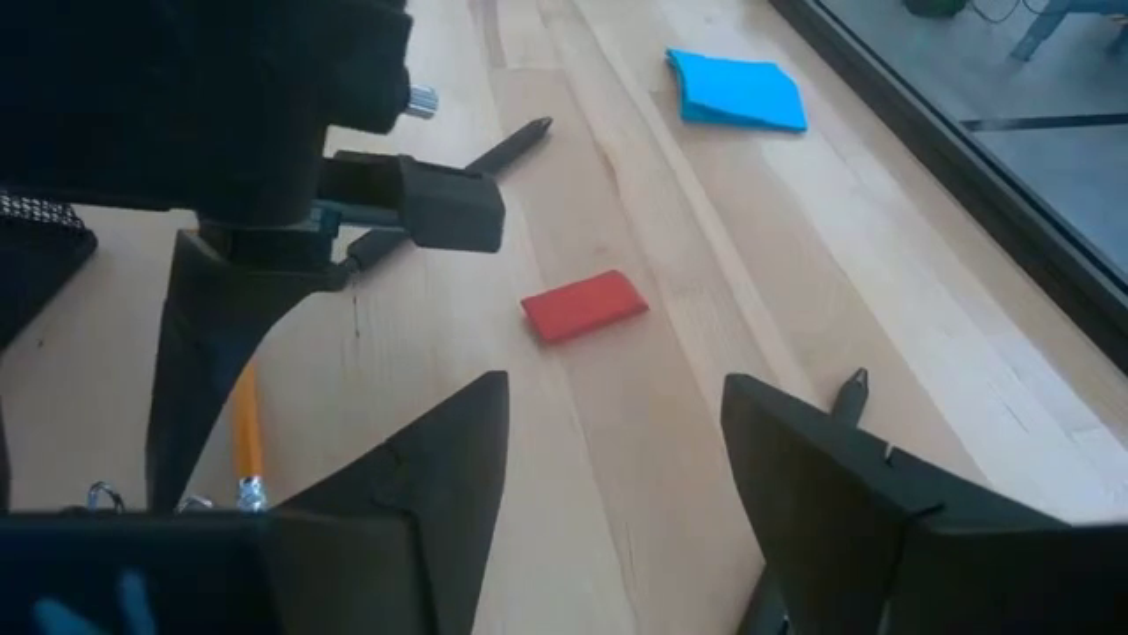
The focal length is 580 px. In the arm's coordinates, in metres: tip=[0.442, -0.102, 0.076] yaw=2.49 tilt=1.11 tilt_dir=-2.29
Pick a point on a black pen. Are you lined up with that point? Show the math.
Black pen: pixel (503, 145)
Where the gripper would land if lowered straight down: (564, 567)
Gap right in the image ≈ -0.033 m
Gap up in the image ≈ 0.191 m
Image right, in the arm's axes = (cos(yaw), sin(yaw)) = (cos(2.49), sin(2.49)) = (-0.795, 0.606)
Image up, in the arm's axes = (-sin(yaw), cos(yaw)) = (-0.606, -0.795)
Move = gap right · image right + gap up · image up = -0.033 · (-0.795, 0.606) + 0.191 · (-0.606, -0.795) = (-0.090, -0.172) m
New position = tip + move = (0.442, -0.102) + (-0.090, -0.172) = (0.352, -0.274) m
Distance to move = √((-0.090)² + (-0.172)²) = 0.194 m
Lined up (within 0.02 m)? 0.194 ≥ 0.02, so no
